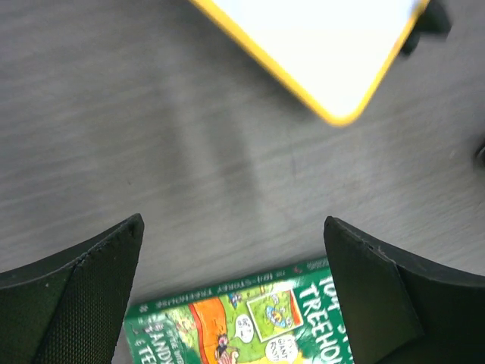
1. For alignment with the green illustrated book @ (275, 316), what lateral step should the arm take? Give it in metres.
right by 0.029
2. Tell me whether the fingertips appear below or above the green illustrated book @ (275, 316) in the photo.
above
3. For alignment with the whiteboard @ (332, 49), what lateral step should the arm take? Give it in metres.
right by 0.060
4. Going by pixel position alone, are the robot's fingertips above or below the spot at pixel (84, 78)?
below
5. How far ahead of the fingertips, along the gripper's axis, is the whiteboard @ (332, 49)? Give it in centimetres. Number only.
10.0
